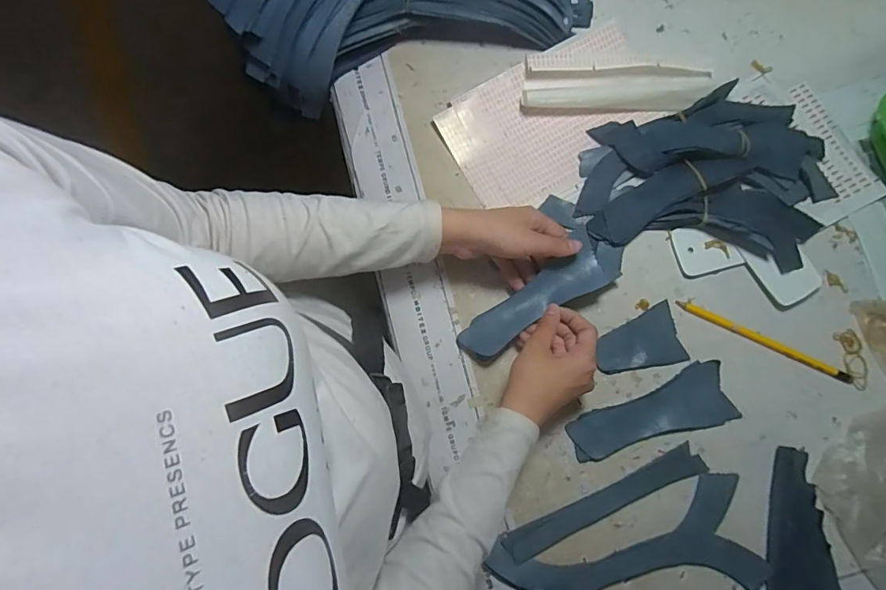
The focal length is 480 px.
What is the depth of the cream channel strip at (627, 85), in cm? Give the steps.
Edge pixels: (522, 88), (711, 87)
Physical span ≈ 20.1 cm
Span in pixels = √((711 - 522)² + (88 - 87)²) = 189 px
Distance = focal length · physical span / span in pixels = 480 · 20.1 / 189 = 51.0 cm
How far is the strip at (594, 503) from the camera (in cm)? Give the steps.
Edge pixels: (506, 551), (698, 456)
Physical span ≈ 20.3 cm
Span in pixels = √((698 - 506)² + (551 - 456)²) = 214 px
Distance = focal length · physical span / span in pixels = 480 · 20.3 / 214 = 45.5 cm
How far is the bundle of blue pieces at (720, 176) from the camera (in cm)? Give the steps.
Edge pixels: (577, 199), (835, 197)
Physical span ≈ 26.4 cm
Span in pixels = √((835 - 577)² + (199 - 197)²) = 258 px
Distance = focal length · physical span / span in pixels = 480 · 26.4 / 258 = 49.1 cm
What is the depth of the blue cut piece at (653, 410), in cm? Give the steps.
Edge pixels: (575, 449), (721, 389)
Physical span ≈ 15.3 cm
Span in pixels = √((721 - 575)² + (449 - 389)²) = 158 px
Distance = focal length · physical span / span in pixels = 480 · 15.3 / 158 = 46.5 cm
